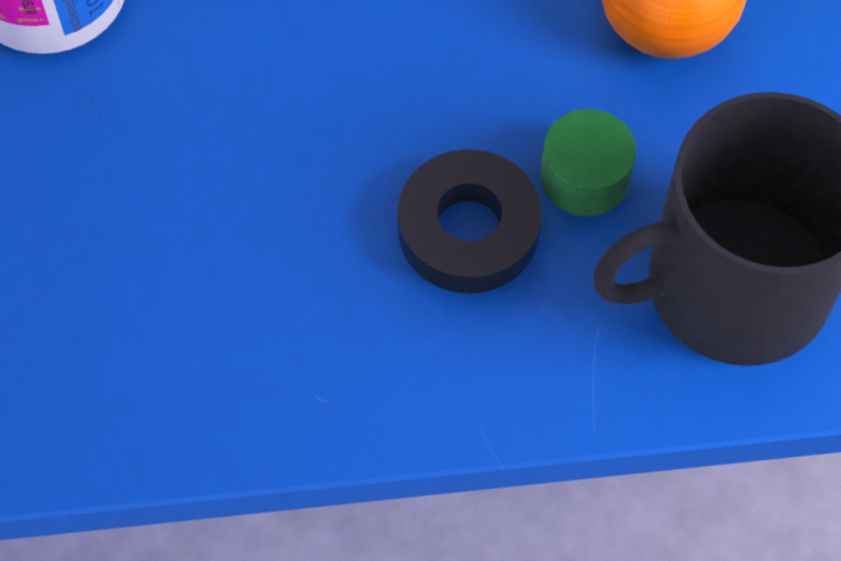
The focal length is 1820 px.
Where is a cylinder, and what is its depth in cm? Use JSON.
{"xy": [587, 162], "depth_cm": 89.0}
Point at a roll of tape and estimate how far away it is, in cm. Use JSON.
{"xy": [484, 188], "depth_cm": 89.8}
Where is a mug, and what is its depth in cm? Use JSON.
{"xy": [757, 213], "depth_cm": 90.7}
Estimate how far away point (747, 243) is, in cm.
89.9
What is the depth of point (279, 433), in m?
0.860
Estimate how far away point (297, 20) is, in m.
0.960
